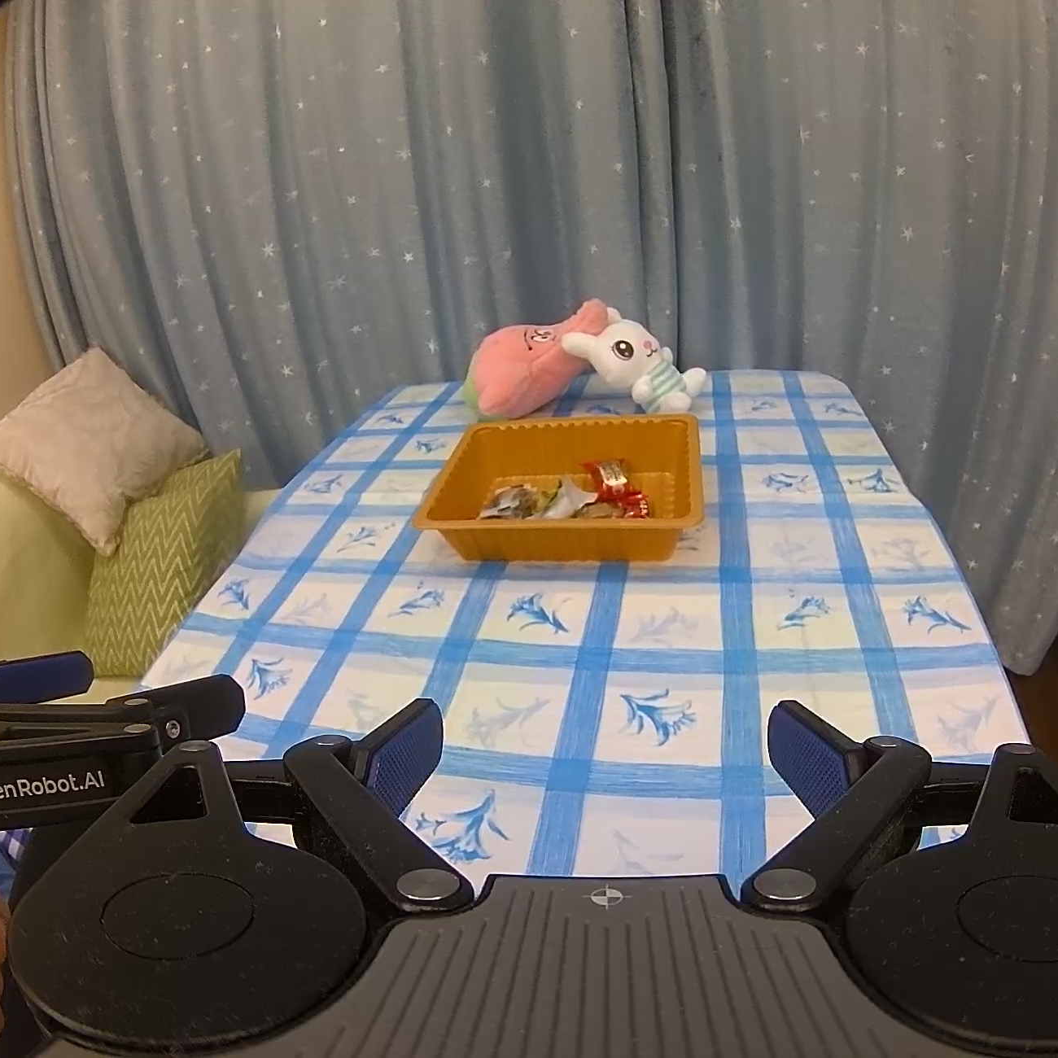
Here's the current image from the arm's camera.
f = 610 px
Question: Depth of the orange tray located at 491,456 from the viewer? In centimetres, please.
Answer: Roughly 70.9 cm.

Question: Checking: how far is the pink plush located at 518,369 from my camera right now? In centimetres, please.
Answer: Somewhere near 79.1 cm.

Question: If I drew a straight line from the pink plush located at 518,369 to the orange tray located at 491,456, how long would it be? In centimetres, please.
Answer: They're about 16.0 cm apart.

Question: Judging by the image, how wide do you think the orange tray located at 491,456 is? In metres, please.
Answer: roughly 0.269 m

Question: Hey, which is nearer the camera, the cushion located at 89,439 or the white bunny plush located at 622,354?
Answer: The white bunny plush is nearer.

